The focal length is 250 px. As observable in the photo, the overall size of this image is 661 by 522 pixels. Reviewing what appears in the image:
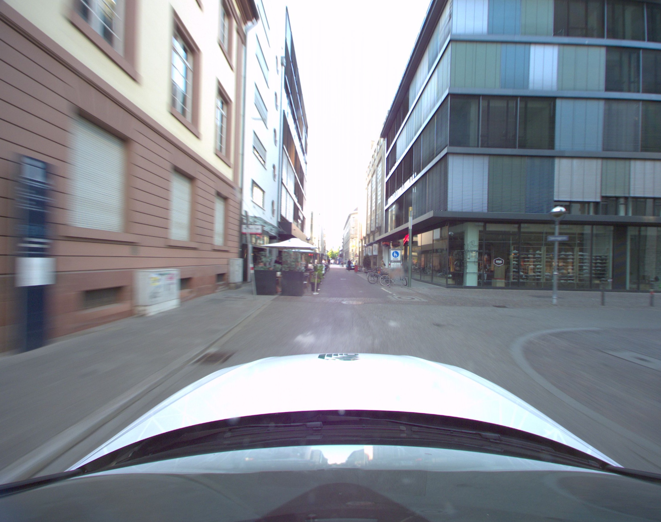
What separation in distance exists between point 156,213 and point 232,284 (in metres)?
5.26

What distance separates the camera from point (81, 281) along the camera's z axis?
15.2 ft

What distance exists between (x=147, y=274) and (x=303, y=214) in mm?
32669

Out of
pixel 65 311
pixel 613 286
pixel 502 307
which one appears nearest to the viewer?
pixel 65 311

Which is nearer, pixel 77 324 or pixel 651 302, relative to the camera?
pixel 77 324

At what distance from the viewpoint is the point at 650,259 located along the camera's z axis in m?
15.1

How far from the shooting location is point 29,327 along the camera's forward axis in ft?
12.0

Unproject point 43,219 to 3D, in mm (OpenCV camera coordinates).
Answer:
(-4445, -601, 3774)

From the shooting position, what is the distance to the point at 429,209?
16280mm

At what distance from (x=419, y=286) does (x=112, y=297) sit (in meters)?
13.7

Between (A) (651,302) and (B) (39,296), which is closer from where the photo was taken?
(B) (39,296)

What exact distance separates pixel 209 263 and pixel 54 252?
226 inches

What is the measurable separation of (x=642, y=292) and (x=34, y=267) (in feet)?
79.4

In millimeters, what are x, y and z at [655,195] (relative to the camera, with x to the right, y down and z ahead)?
(17988, -3543, 13884)

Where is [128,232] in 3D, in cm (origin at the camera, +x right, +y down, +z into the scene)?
(-485, -64, 581)

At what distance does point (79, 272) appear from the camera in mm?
4635

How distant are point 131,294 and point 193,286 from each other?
261 cm

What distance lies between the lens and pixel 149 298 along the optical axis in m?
5.92

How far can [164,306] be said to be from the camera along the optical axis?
6423 millimetres

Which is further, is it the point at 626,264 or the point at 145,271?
the point at 626,264

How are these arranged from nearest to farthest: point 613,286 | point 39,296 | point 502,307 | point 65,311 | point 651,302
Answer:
point 39,296, point 65,311, point 502,307, point 651,302, point 613,286

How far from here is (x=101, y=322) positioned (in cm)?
504

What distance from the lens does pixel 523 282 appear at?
52.8 ft
